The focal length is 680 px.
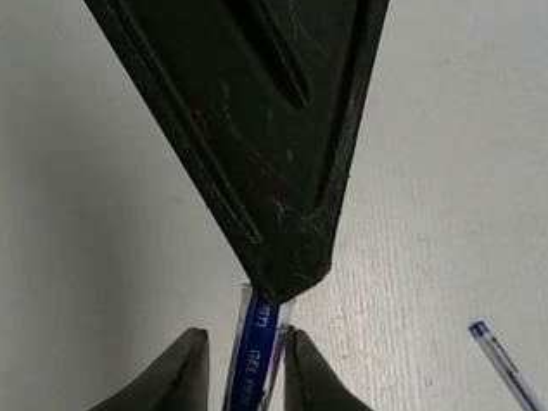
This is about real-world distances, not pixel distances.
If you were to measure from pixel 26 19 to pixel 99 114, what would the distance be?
0.08 m

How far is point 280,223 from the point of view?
121mm

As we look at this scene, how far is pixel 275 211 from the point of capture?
0.12 m

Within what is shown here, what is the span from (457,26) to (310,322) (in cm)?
22.5

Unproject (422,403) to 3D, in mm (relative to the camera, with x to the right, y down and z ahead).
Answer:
(89, 118, 394)

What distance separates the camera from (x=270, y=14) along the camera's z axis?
0.12 meters

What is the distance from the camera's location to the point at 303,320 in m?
0.40

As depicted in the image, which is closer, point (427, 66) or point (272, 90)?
point (272, 90)

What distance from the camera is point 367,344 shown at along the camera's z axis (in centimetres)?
40.3

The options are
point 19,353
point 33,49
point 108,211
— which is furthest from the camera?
point 33,49

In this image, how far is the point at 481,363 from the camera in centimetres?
40.3

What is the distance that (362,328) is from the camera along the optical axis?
405 millimetres

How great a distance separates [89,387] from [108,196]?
0.12 m

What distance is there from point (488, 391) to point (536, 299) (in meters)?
0.07

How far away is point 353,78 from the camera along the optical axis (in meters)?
0.12

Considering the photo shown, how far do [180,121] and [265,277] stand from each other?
0.101 ft

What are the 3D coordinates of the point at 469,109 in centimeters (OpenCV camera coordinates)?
(12.8, -6.2, 45.2)

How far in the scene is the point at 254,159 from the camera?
12.0 centimetres

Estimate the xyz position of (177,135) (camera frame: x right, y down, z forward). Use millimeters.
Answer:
(-16, -12, 117)

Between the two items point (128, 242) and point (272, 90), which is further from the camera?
point (128, 242)

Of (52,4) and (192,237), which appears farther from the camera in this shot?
(52,4)

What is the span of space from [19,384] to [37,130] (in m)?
0.16

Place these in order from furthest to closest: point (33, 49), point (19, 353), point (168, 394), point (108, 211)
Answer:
point (33, 49)
point (108, 211)
point (19, 353)
point (168, 394)
